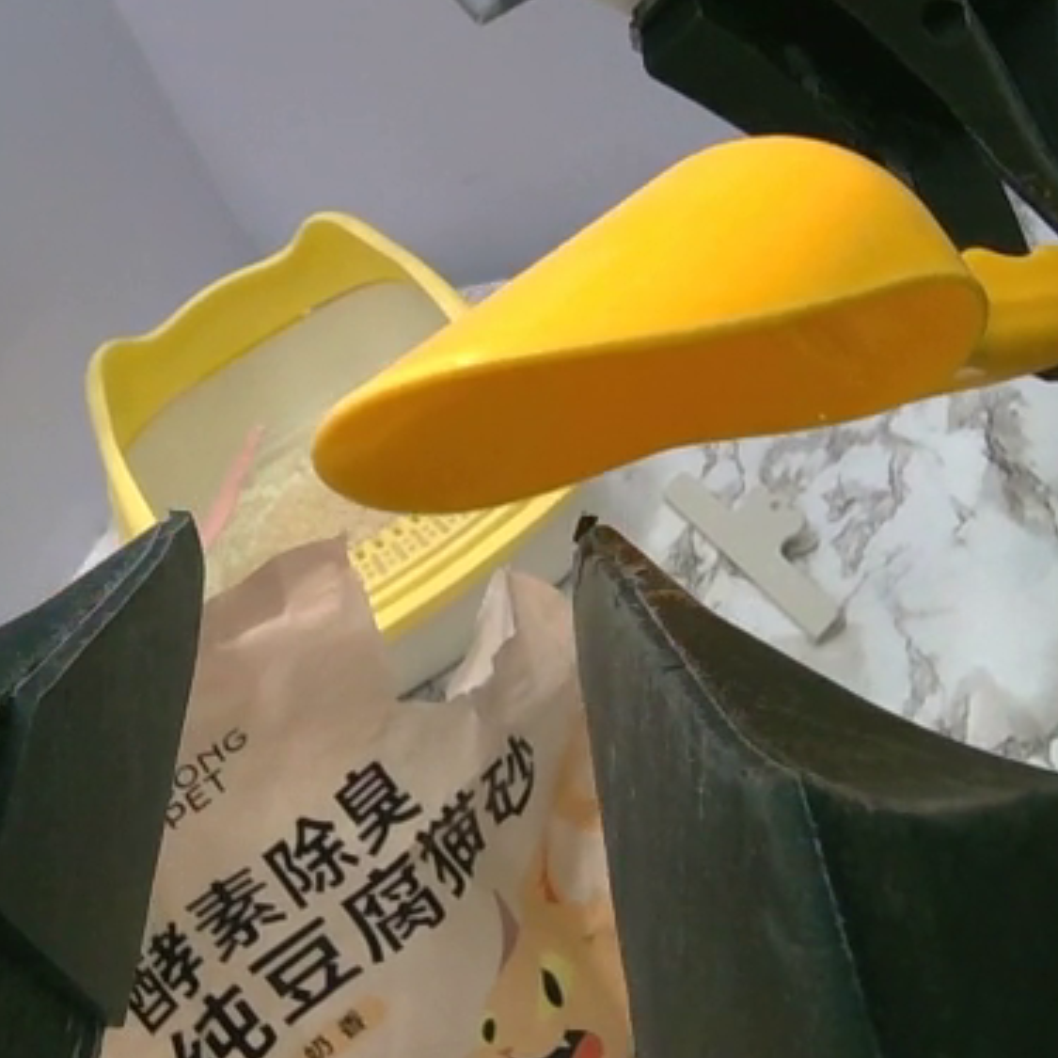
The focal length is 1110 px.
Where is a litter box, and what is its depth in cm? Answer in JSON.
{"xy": [300, 325], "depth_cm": 87.2}
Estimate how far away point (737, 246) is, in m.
0.148
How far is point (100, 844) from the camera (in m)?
0.106
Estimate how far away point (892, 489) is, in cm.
60.8
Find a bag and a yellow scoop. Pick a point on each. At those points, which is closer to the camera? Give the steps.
Bag: pixel (382, 904), depth ≈ 33.3 cm
Yellow scoop: pixel (771, 289), depth ≈ 14.4 cm
Comparison: 14.4 < 33.3
Closer: yellow scoop
